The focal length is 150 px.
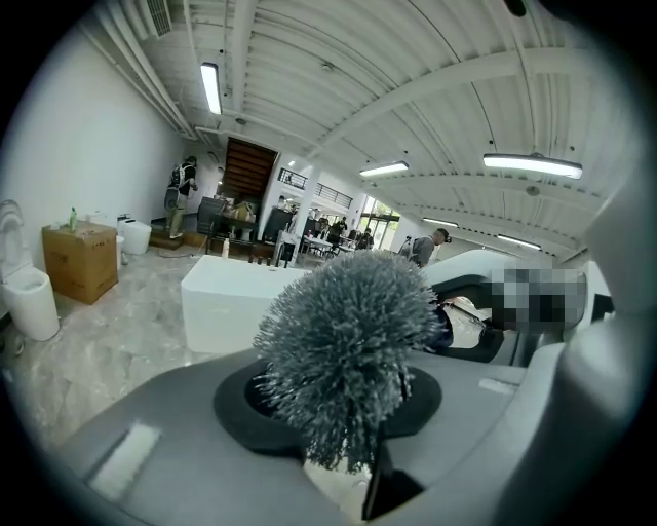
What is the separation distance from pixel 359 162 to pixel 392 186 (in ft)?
3.193

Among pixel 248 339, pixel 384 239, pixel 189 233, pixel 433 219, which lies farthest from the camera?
pixel 384 239

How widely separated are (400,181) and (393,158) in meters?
0.739

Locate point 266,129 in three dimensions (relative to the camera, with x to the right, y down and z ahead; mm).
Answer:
(-1320, -2827, 2555)

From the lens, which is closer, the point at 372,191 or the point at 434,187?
the point at 434,187

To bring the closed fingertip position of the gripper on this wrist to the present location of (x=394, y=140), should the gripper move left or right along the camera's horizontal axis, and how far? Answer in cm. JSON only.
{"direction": "right", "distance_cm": 104.5}

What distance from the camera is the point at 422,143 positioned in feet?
5.767

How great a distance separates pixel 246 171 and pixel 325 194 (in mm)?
2850

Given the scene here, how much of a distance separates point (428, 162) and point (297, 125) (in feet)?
8.063

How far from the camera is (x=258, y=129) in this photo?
2520 mm

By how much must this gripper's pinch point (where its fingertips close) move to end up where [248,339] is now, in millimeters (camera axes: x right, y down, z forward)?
(-615, 534, 924)

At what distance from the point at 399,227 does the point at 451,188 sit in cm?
262.7

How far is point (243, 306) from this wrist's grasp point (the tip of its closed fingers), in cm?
105.0

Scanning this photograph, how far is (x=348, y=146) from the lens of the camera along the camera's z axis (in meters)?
2.620

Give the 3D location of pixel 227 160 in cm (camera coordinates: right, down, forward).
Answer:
(-276.4, -279.3, 333.0)

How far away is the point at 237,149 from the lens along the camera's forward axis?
303.5 cm

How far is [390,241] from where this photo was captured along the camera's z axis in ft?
17.528

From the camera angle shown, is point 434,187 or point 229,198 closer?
point 434,187

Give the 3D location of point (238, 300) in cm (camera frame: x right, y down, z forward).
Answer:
(-59.2, 24.9, 92.1)

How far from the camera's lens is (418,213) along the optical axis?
4.634 meters

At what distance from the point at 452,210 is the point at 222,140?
6.345 meters

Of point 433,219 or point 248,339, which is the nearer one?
point 248,339

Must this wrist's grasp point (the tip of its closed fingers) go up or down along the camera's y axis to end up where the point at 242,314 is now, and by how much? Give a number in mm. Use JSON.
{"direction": "down", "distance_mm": 308}

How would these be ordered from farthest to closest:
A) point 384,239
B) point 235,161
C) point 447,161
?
point 384,239 > point 235,161 > point 447,161

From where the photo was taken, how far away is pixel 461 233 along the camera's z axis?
14.904ft

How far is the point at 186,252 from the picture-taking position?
95.30 inches

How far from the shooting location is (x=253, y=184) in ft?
13.629
